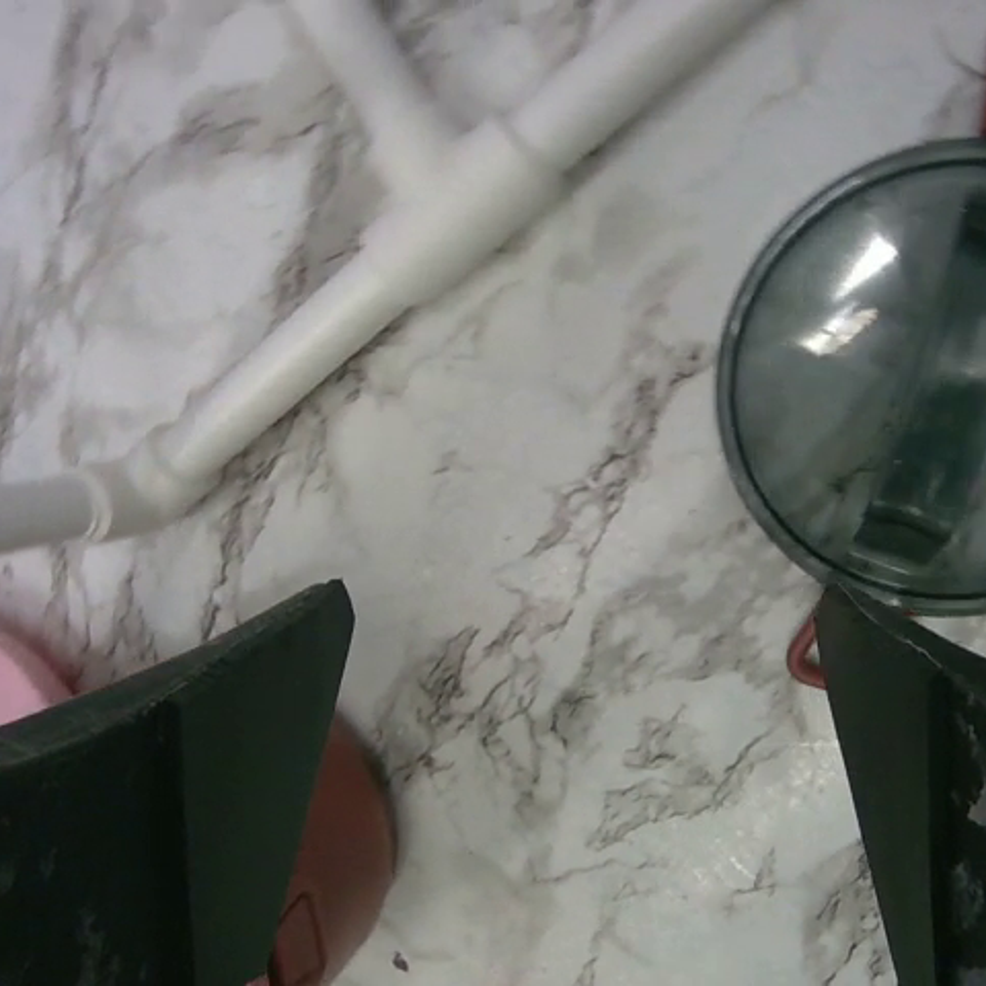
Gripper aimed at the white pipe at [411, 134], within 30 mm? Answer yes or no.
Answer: no
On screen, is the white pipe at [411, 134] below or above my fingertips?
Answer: In the photo, the white pipe at [411, 134] is above the fingertips.
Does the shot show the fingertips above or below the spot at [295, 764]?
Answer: The fingertips appear above the spot at [295, 764] in the shot.
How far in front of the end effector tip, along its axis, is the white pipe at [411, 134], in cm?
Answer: 18.5 cm ahead.
